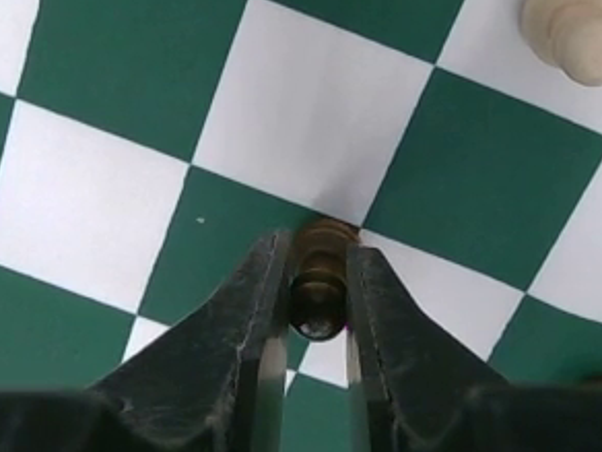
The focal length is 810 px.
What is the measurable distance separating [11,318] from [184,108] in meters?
0.07

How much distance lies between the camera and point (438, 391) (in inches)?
3.20

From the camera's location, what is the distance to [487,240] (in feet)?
0.53

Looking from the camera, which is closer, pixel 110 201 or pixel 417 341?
pixel 417 341

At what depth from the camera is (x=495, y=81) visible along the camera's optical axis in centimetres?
14.8

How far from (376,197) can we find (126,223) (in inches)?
2.05

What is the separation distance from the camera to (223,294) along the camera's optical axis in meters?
0.12

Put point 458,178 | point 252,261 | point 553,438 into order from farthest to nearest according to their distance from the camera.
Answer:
point 458,178 → point 252,261 → point 553,438

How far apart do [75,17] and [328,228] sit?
2.49 inches

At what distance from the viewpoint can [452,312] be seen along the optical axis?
171mm

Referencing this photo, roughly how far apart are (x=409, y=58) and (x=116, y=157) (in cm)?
6.2

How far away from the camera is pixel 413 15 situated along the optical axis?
5.68 inches

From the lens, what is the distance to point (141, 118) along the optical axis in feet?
0.52

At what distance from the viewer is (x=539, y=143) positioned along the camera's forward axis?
0.15m

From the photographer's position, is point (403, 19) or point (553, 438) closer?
point (553, 438)

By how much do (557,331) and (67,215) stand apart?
10.6cm

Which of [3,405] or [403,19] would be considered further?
[403,19]

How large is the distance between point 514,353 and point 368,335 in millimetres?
85

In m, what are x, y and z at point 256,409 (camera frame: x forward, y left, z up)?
(0.084, 0.004, -0.019)

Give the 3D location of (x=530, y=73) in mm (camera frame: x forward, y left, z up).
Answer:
(147, -43, 28)

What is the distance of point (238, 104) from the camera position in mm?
156

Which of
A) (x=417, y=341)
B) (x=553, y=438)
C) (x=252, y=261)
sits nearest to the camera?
(x=553, y=438)

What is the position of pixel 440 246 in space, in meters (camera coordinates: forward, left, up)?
(0.165, -0.028, -0.004)
